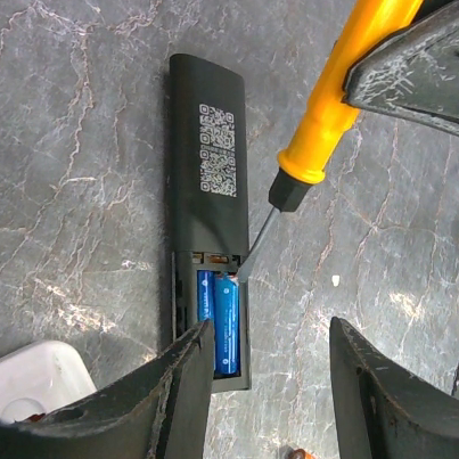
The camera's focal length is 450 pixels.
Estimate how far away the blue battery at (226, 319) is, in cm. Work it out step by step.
Actual size ≈ 4.2 cm
Opposite edges: (226, 276), (226, 374)
Apparent size = 374 − 276 = 98 px
Distance = focal length × actual size / apparent size = 450 × 4.2 / 98 = 19.3 cm
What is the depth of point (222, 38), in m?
0.23
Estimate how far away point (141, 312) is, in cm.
18.3
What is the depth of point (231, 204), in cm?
20.2
